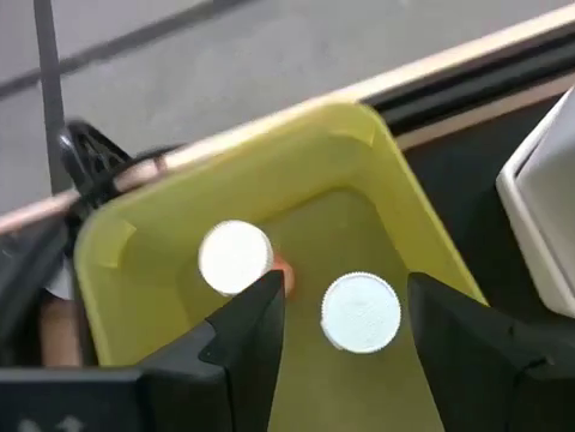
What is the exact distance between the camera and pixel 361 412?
7.42 inches

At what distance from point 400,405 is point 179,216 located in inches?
5.56

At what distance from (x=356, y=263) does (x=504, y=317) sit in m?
0.14

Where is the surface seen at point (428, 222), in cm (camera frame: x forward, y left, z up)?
(14.1, -5.2, -0.2)

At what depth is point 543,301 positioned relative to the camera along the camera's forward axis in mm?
182

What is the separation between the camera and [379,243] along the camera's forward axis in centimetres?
20.9

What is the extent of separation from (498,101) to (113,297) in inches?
8.93

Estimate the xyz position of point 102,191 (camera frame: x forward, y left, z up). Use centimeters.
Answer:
(22.2, 10.3, 1.4)

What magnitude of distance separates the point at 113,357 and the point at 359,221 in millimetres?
134

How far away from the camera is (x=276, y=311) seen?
8.9 centimetres

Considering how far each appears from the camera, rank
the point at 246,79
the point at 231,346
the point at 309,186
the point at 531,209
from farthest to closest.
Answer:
the point at 246,79, the point at 309,186, the point at 531,209, the point at 231,346

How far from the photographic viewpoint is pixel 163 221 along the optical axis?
186 millimetres

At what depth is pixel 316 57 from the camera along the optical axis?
4.176 ft

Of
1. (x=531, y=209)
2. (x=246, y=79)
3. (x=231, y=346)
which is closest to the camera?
(x=231, y=346)

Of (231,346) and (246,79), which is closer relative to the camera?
(231,346)

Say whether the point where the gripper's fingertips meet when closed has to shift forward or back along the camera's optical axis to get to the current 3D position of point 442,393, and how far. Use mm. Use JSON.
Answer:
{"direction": "back", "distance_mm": 28}

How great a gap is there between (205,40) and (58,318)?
1.37 meters

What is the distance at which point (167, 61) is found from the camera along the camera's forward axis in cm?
141.7

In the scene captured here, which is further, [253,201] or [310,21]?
[310,21]

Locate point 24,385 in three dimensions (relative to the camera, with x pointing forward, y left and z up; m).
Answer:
(0.036, 0.024, -0.015)

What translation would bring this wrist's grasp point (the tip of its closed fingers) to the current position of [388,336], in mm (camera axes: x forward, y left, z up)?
(21, -17, -21)

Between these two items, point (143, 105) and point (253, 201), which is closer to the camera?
point (253, 201)

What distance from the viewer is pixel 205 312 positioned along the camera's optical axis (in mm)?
216

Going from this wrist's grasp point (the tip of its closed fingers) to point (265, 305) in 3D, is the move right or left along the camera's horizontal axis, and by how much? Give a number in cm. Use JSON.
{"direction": "left", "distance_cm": 2.2}

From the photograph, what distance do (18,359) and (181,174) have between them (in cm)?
15.0

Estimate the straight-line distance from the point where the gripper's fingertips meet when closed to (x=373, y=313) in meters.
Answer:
0.03

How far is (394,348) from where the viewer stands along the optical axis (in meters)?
0.19
